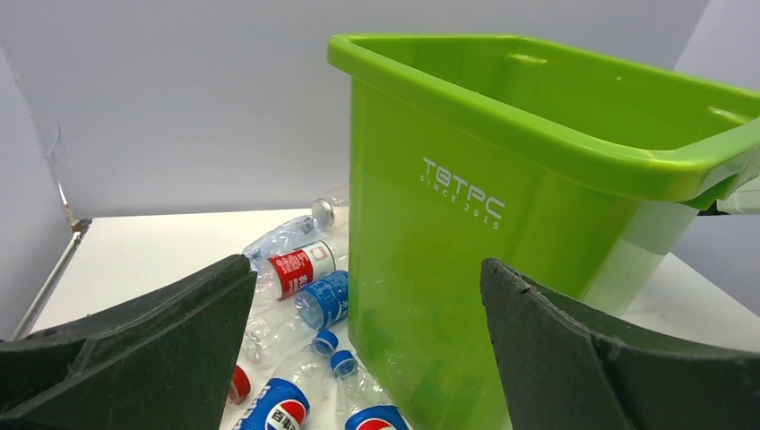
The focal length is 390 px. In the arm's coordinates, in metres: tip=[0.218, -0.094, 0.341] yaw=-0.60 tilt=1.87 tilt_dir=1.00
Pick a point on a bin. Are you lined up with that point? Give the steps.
Bin: at (545, 152)
Where the gripper would land if lowered vertically: below the picture
Error right in the picture ≈ 0.085 m
Error up in the picture ≈ 0.065 m
Picture right, in the arm's axes = (cos(yaw), sin(yaw)) = (cos(-0.60), sin(-0.60)) = (0.825, -0.565)
Picture up, in the arm's axes = (-sin(yaw), cos(yaw)) = (0.565, 0.825)
Move = error right × picture right + error up × picture up = 0.085 × (0.825, -0.565) + 0.065 × (0.565, 0.825) = (0.107, 0.006) m
Target = tip + move = (0.218, -0.094) + (0.107, 0.006) = (0.325, -0.088) m
Distance to move = √(0.107² + 0.006²) = 0.107 m
Lined up (within 0.02 m)? 0.107 ≥ 0.02, so no
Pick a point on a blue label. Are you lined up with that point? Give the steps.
Blue label: at (278, 409)
Where the gripper would land if lowered vertically: below the picture
Error right in the picture ≈ -0.064 m
Error up in the picture ≈ 0.100 m
Picture right, in the arm's axes = (cos(yaw), sin(yaw)) = (cos(-0.60), sin(-0.60)) = (0.825, -0.565)
Picture up, in the arm's axes = (-sin(yaw), cos(yaw)) = (0.565, 0.825)
Move = error right × picture right + error up × picture up = -0.064 × (0.825, -0.565) + 0.100 × (0.565, 0.825) = (0.004, 0.119) m
Target = tip + move = (0.218, -0.094) + (0.004, 0.119) = (0.222, 0.025) m
Distance to move = √(0.004² + 0.119²) = 0.119 m
Lined up (within 0.02 m)? 0.119 ≥ 0.02, so no
